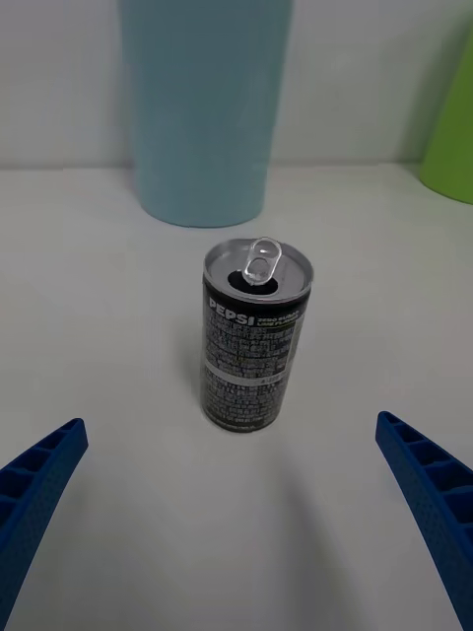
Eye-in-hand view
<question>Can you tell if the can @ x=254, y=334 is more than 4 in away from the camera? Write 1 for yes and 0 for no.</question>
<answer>1</answer>
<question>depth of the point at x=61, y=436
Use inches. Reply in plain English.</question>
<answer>Approximately 5.3 in.</answer>
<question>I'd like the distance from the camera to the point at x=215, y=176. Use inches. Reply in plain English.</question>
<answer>14.8 in.</answer>
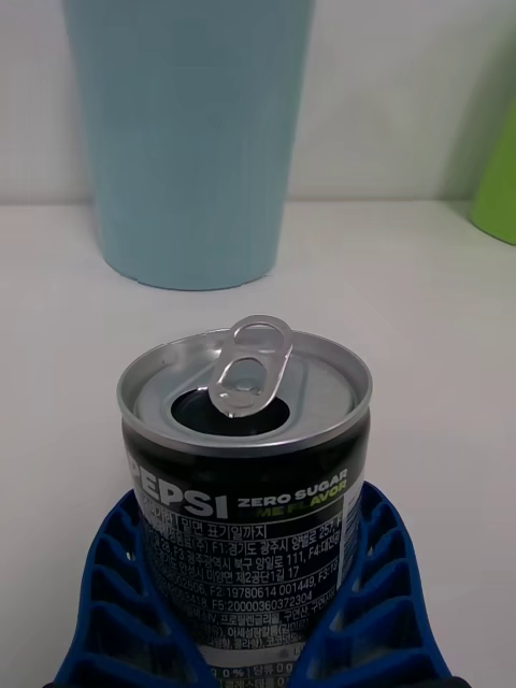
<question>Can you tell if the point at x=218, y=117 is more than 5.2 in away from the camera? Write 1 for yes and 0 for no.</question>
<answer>1</answer>
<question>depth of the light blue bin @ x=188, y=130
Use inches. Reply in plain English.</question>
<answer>Approximately 9.6 in.</answer>
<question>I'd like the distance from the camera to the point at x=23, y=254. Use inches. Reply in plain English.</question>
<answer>13.5 in.</answer>
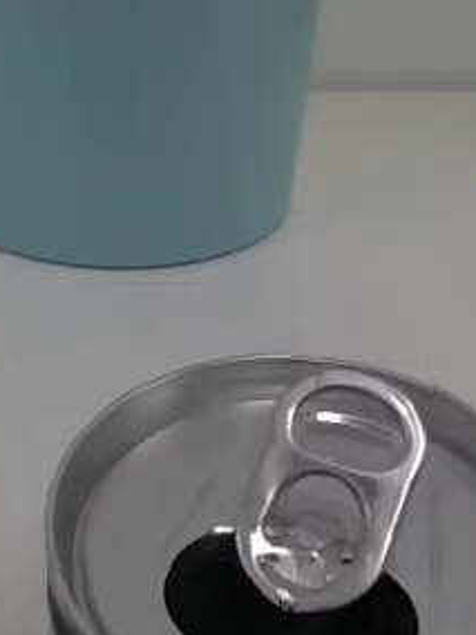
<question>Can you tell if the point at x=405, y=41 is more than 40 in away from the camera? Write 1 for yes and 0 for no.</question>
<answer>0</answer>
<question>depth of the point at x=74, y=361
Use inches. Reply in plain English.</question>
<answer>Approximately 10.5 in.</answer>
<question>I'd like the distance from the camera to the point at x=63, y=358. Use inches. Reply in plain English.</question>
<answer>10.5 in.</answer>
